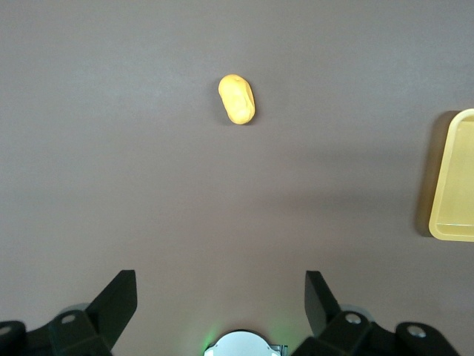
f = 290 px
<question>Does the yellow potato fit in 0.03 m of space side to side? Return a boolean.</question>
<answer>False</answer>
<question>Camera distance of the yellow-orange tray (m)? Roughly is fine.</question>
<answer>Around 0.57 m</answer>
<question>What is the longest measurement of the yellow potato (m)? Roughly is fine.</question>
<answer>Around 0.09 m</answer>
